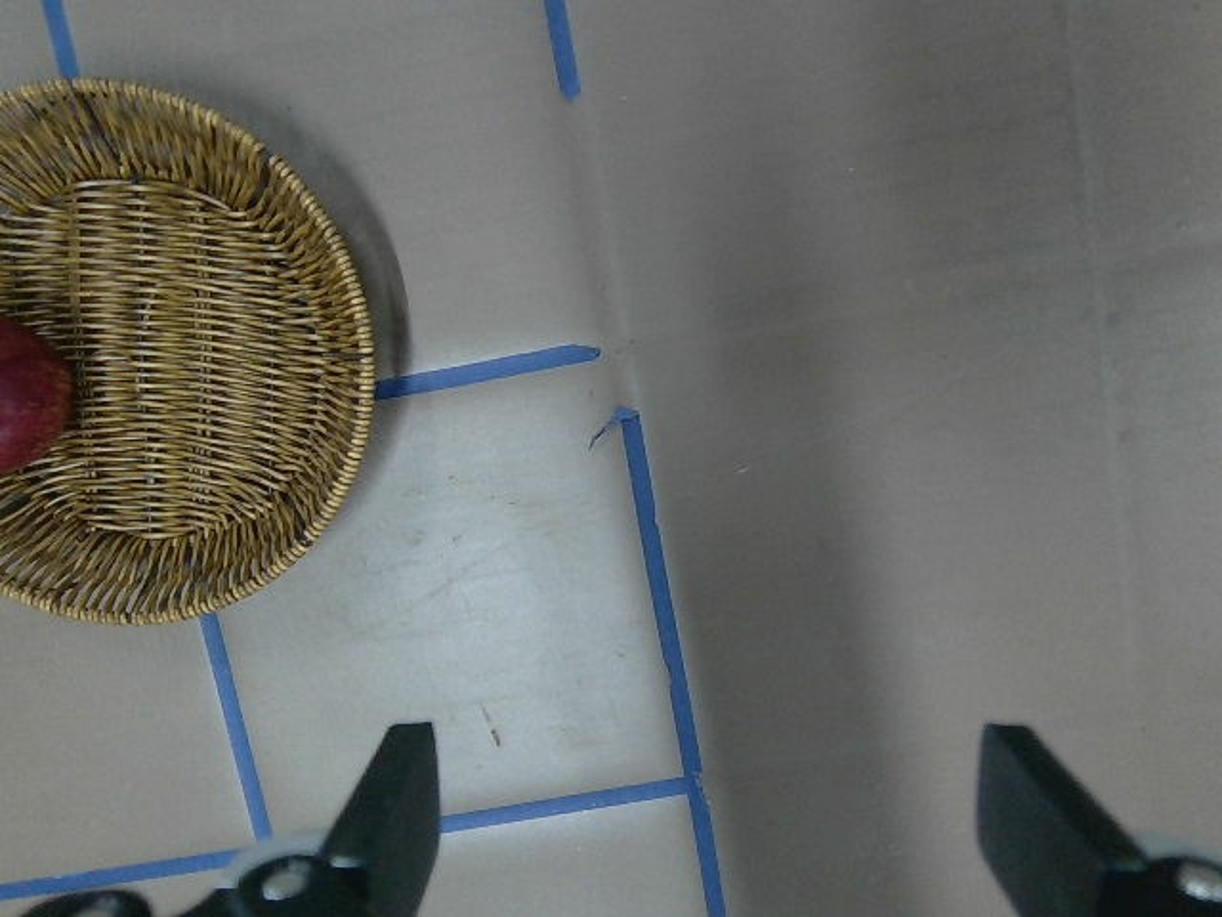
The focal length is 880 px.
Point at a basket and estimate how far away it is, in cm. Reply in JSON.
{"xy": [189, 342], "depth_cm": 44.0}
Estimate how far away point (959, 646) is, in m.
0.461
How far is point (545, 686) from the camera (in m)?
0.468
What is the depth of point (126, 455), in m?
0.447
